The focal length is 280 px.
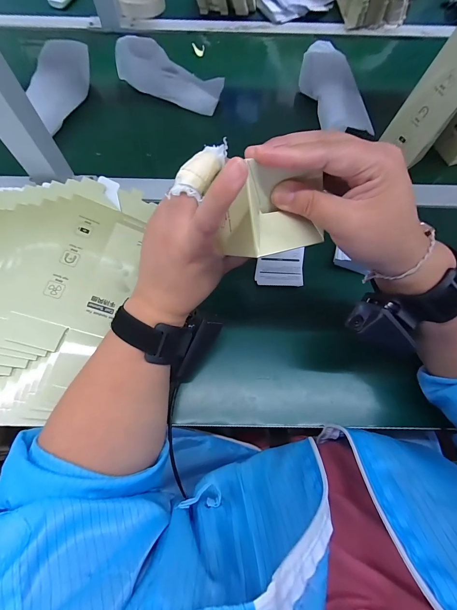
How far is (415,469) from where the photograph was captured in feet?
0.695

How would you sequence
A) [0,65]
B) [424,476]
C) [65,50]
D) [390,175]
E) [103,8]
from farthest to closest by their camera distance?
[103,8] → [65,50] → [0,65] → [424,476] → [390,175]

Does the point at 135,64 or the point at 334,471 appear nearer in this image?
the point at 334,471

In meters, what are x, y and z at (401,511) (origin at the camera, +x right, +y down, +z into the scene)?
(0.112, 0.133, 0.184)

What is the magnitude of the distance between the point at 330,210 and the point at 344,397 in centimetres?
21.8

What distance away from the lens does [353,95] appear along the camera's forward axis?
458 millimetres

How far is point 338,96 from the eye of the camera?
1.488ft

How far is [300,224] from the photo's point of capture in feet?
0.683

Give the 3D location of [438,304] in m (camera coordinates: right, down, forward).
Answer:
(0.156, 0.000, 0.211)

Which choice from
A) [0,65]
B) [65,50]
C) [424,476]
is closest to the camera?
[424,476]

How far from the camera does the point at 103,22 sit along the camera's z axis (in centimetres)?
57.3

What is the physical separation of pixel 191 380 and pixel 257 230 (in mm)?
193

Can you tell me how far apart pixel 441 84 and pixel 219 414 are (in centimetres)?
47.0

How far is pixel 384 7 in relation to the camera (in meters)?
0.573

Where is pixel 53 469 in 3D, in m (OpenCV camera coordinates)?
(-0.135, 0.128, 0.220)

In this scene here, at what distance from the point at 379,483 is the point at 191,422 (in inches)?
6.92

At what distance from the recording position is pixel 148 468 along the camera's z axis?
0.246m

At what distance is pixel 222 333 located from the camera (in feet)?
1.145

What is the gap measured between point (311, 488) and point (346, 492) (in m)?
0.038

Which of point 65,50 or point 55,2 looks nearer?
point 65,50

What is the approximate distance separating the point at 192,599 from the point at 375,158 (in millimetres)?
263

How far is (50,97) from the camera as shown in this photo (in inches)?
17.81
